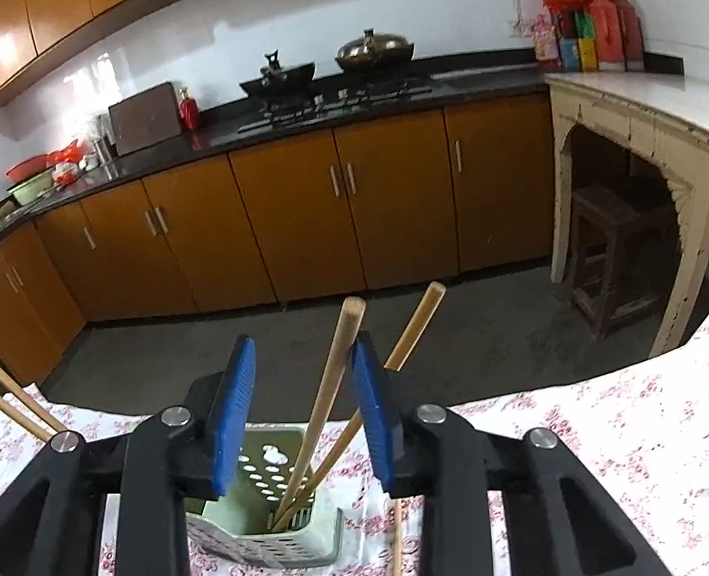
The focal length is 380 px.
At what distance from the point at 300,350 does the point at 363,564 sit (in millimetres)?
1153

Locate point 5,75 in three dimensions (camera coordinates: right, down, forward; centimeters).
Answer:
(-174.7, -104.7, 104.7)

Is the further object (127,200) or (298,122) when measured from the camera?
(127,200)

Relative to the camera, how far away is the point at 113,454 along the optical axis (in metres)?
0.07

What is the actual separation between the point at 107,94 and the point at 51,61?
40.3 cm

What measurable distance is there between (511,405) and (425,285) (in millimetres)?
1211

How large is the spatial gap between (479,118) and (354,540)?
1.22 metres

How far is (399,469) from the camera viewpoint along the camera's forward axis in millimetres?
70

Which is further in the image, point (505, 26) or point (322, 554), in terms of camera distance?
point (505, 26)

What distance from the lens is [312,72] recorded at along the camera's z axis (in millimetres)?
1269

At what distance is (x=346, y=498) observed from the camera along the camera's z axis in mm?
304

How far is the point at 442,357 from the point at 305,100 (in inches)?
42.17

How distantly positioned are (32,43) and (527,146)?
7.287 ft

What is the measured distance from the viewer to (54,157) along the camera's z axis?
60.62 inches

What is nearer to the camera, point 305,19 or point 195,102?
point 305,19

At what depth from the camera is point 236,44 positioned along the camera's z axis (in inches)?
55.99

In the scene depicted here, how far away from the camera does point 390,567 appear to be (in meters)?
0.24

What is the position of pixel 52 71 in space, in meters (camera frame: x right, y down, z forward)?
(-1.704, -1.219, 1.366)

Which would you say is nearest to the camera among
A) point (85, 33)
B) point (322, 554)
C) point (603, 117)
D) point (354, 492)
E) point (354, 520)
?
point (322, 554)

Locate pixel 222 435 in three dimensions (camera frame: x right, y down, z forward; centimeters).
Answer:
(-2.8, 3.3, 7.5)

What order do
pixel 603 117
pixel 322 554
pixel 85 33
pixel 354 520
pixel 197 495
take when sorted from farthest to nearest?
pixel 85 33 > pixel 603 117 > pixel 354 520 > pixel 322 554 > pixel 197 495

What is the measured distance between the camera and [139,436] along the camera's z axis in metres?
0.07

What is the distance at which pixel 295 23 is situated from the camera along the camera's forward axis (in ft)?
4.52
